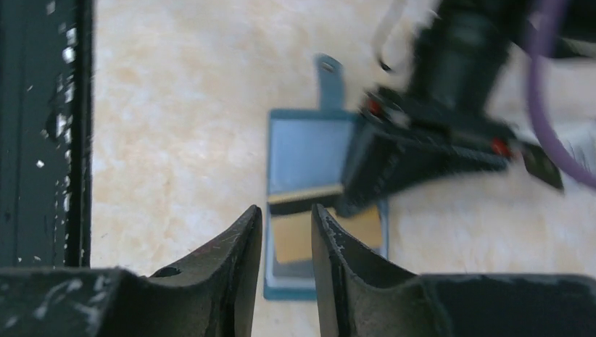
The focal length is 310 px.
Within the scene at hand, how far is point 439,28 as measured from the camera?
19.9 cm

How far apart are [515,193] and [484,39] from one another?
154 mm

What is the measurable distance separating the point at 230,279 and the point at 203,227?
20.3 cm

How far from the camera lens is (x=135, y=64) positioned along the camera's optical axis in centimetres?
26.6

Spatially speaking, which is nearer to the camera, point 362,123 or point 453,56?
point 453,56

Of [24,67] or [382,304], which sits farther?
[24,67]

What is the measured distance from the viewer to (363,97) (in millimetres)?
273

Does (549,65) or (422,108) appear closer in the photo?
(422,108)

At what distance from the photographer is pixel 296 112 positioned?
0.260 metres

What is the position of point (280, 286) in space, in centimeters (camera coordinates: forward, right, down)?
(24.5, -1.3, 9.3)

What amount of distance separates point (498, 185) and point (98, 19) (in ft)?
1.237

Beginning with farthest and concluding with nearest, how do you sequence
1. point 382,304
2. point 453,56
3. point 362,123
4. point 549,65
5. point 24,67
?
point 549,65 → point 24,67 → point 362,123 → point 453,56 → point 382,304

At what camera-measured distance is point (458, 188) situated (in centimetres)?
27.3

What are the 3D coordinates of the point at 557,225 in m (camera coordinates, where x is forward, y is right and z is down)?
(0.275, 0.228, 0.050)

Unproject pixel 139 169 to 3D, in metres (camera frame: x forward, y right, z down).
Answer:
(0.262, -0.134, 0.001)

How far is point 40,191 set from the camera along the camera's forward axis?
0.839 ft

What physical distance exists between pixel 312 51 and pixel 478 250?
8.89 inches

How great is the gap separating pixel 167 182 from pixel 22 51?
16.5 centimetres

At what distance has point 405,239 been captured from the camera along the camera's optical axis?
269 mm

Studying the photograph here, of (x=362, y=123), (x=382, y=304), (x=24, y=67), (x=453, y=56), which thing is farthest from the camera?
(x=24, y=67)

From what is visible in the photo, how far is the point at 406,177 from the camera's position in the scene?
0.218 meters

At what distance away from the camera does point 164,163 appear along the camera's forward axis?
263mm

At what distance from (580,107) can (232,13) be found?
1.053 feet
